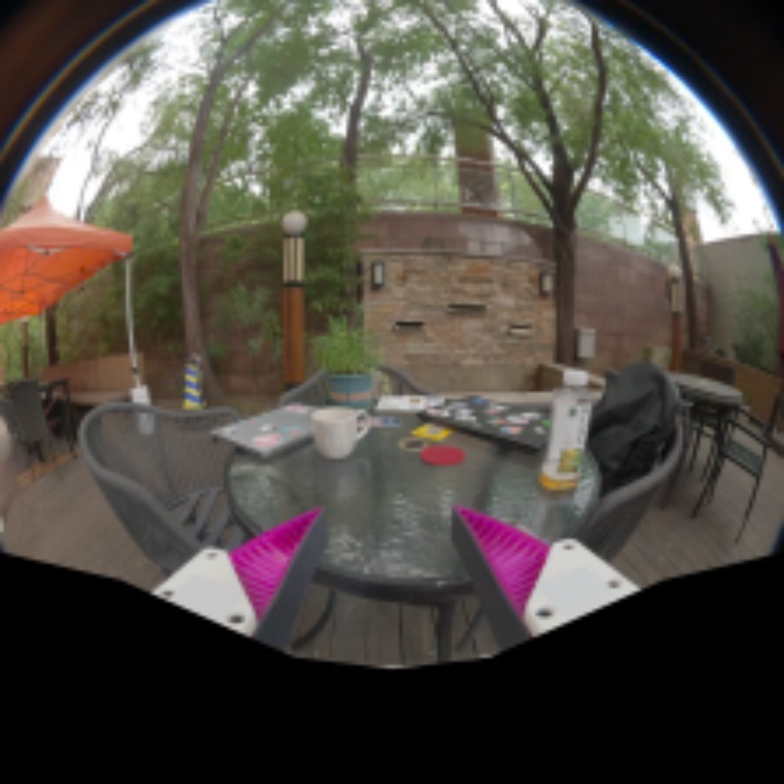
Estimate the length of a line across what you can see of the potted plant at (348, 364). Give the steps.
Physical size ≈ 16.3 cm
Edge pixels: (320, 364), (376, 364)
Size in pixels = 376 - 320 = 56 px
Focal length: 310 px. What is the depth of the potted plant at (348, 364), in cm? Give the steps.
Depth = focal length × physical size / size in pixels = 310 × 16.3 / 56 = 90.2 cm
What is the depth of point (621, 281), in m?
3.613
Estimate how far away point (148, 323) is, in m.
2.946
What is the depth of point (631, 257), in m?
3.502
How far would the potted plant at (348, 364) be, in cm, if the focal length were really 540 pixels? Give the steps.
Depth = focal length × physical size / size in pixels = 540 × 16.3 / 56 = 157.2 cm
